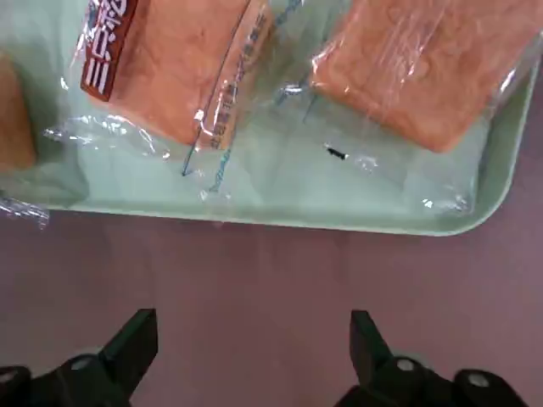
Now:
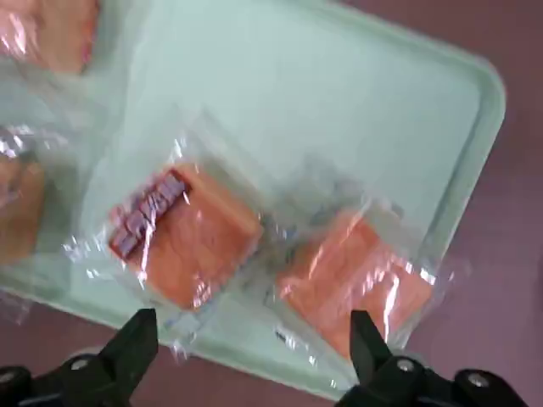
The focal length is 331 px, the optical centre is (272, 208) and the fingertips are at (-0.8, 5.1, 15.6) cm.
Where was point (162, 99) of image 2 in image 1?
out of view
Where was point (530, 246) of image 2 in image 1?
out of view
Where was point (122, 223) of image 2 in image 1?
[86, 51]
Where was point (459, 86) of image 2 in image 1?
out of view
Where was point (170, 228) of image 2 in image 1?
[144, 35]
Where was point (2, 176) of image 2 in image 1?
out of view
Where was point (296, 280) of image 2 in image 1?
[331, 43]
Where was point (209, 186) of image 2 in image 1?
out of view
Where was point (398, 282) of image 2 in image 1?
out of view
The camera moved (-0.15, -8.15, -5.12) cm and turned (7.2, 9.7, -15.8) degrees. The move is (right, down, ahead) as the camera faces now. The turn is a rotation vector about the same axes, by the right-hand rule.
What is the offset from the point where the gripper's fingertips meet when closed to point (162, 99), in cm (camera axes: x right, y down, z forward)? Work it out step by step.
Match in image 1: out of view, so can't triangulate
Depth by eye ~ 23.0 cm
Right of the camera = (x - centre x) * depth / focal length = (162 - 272) * 23.0 / 331 = -7.6 cm
Down from the camera = (y - centre y) * depth / focal length = (99 - 208) * 23.0 / 331 = -7.6 cm
Offset = (right, down, depth) - fingertips = (-7.6, -7.6, 23.0) - (-0.8, 5.1, 15.6) = (-6.8, -12.7, 7.4) cm
Between the fingers? no
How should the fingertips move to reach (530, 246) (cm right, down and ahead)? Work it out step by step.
Match in image 1: out of view, so can't triangulate
Depth by eye ~ 23.7 cm
Right of the camera ~ 18.7 cm
Down from the camera ~ 2.8 cm
Offset = (right, down, depth) - fingertips = (18.7, 2.8, 23.7) - (-0.8, 5.1, 15.6) = (19.5, -2.3, 8.1) cm
Between the fingers? no
